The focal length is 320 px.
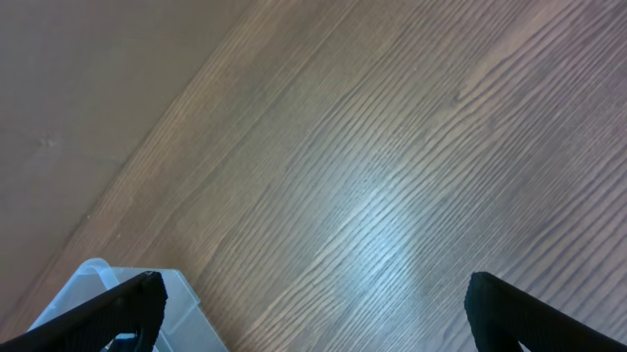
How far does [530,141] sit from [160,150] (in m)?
0.549

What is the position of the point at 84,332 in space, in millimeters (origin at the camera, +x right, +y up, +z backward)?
(-47, -33, -65)

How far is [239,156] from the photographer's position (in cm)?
49.2

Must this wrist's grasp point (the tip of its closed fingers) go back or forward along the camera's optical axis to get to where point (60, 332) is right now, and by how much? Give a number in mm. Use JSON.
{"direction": "back", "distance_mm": 34}

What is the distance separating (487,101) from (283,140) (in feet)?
0.885

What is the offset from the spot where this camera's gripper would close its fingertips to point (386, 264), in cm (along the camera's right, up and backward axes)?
(9.2, -7.4, -29.0)

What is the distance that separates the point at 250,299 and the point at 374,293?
17.4 centimetres

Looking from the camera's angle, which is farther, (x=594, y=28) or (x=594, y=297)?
(x=594, y=28)

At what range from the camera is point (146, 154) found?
567 millimetres

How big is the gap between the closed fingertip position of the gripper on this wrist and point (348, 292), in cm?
32.3

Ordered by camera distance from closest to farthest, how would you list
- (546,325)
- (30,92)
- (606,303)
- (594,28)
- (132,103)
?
(546,325) → (606,303) → (594,28) → (30,92) → (132,103)

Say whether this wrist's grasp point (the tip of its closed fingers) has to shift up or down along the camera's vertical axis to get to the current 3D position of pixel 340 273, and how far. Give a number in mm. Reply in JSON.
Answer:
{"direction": "down", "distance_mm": 90}

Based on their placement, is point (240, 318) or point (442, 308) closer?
point (442, 308)

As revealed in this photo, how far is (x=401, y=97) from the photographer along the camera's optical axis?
41.7 cm

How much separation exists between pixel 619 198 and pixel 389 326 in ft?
0.889

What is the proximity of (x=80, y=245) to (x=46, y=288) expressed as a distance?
111mm

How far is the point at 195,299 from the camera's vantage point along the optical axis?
467 millimetres

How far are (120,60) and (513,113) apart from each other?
1.768 ft

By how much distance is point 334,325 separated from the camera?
0.393m

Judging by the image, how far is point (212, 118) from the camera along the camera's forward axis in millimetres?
527

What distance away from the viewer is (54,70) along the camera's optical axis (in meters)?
0.423

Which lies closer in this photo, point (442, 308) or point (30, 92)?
point (442, 308)

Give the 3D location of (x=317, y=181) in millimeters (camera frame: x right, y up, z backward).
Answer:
(10, -9, -437)

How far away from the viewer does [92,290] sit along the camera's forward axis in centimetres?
39.9

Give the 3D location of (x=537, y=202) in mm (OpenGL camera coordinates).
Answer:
(244, -30, -339)

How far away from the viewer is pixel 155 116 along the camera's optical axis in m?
0.566

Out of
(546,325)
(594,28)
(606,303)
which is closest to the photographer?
(546,325)
